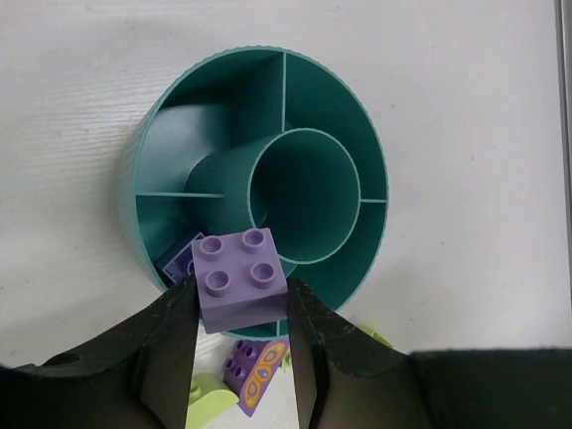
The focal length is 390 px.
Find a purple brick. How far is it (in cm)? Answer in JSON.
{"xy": [241, 285], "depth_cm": 14.1}
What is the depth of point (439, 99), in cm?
37.9
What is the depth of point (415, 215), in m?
0.376
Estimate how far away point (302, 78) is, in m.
0.214
